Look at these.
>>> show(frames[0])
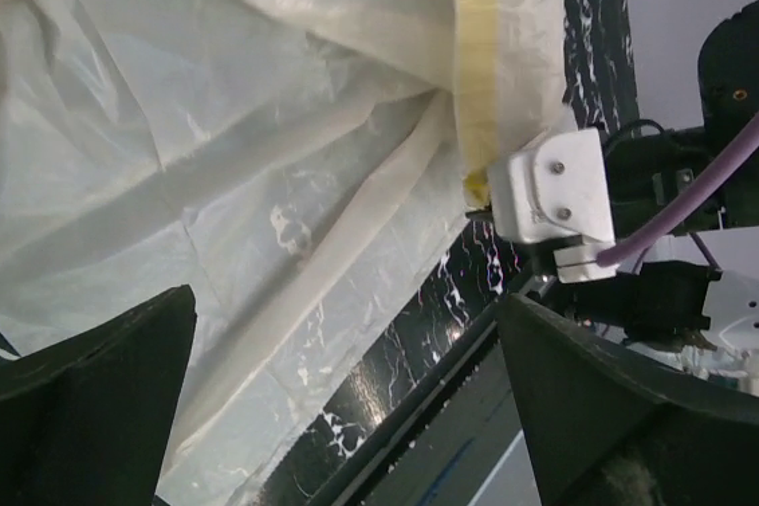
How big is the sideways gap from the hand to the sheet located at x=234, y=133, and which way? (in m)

0.070 meters to the left, approximately.

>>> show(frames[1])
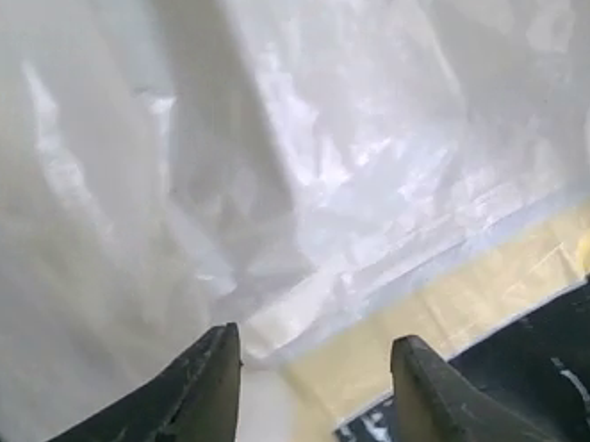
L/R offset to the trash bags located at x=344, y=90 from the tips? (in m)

0.007 meters to the right, approximately.

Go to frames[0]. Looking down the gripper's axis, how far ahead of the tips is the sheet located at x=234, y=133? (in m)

0.159 meters more.

